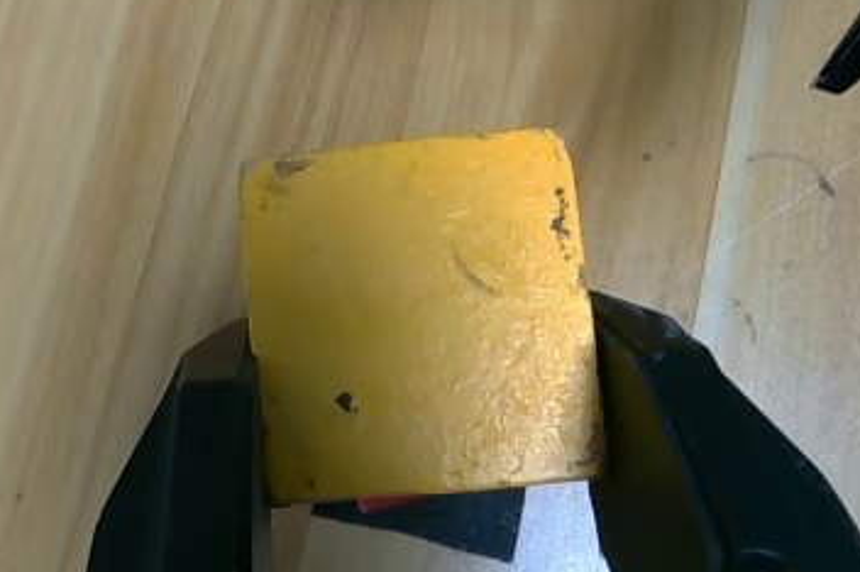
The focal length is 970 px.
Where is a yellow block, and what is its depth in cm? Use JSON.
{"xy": [419, 299], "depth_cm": 11.1}
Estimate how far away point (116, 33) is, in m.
0.26
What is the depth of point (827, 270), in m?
0.23
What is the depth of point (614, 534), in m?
0.11
